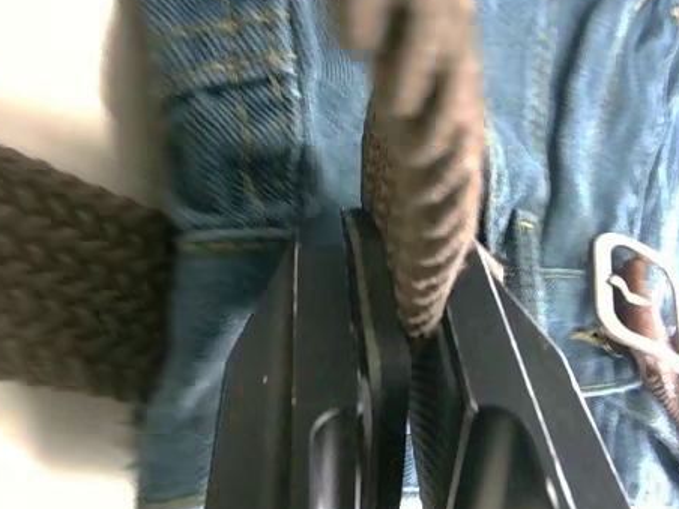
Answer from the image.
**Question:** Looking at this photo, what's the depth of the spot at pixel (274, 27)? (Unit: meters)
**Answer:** about 0.094 meters

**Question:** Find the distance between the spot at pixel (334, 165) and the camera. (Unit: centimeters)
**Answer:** about 10.1 centimeters

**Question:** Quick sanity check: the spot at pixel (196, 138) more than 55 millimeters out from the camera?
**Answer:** yes

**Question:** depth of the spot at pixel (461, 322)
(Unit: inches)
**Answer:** about 2.5 inches

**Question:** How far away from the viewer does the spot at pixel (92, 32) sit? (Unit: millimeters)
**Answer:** about 89 millimeters

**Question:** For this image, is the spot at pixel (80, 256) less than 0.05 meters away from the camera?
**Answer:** no

